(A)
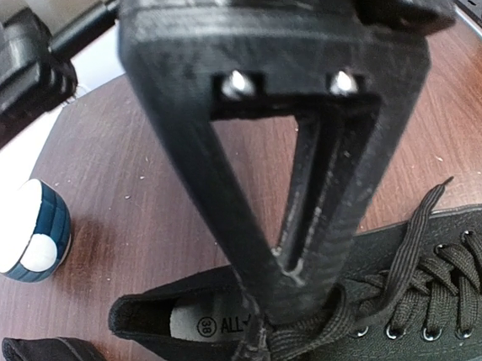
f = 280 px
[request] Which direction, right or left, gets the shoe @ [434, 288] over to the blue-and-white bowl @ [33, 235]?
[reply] left
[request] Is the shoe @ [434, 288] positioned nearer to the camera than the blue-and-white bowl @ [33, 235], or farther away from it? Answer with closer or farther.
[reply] closer
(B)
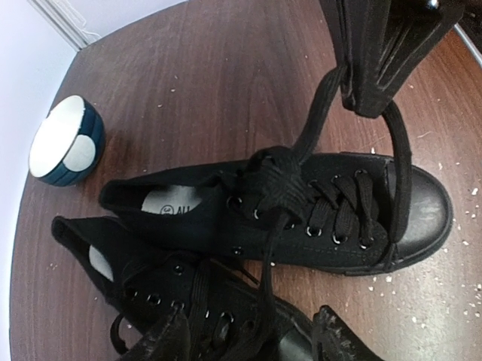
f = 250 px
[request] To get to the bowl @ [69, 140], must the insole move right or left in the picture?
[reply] left
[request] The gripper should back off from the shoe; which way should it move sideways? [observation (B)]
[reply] left
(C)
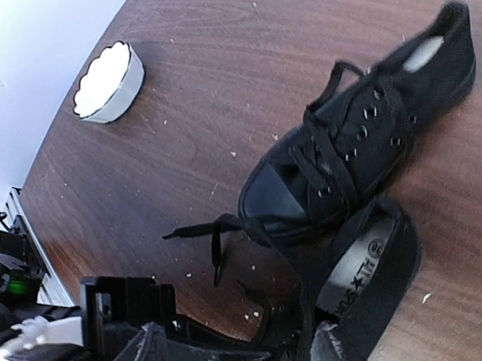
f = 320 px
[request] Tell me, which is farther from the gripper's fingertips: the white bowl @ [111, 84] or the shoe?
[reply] the white bowl
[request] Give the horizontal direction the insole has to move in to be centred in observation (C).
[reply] left
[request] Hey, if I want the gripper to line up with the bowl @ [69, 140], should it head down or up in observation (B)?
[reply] up
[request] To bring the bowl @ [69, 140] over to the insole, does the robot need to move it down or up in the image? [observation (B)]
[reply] down
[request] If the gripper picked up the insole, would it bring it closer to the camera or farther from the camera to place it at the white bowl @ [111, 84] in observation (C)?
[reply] farther
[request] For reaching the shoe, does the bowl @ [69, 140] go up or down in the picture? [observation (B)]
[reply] down
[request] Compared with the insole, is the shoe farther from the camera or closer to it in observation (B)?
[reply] closer
